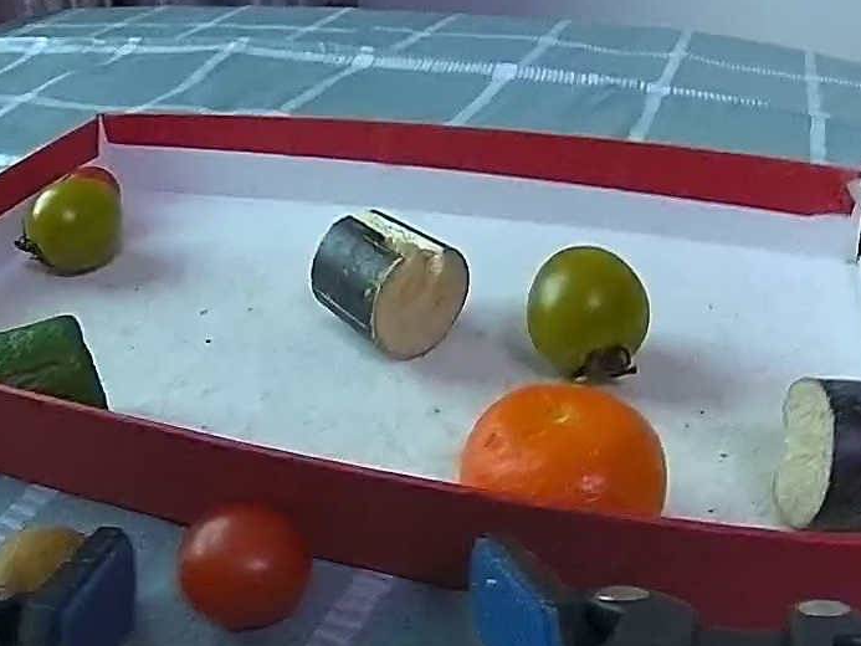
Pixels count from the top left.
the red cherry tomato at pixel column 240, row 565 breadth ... 0.03 m
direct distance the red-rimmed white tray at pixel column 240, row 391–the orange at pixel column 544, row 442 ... 0.10 m
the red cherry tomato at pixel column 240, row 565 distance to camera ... 0.18 m
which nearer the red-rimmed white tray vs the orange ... the orange
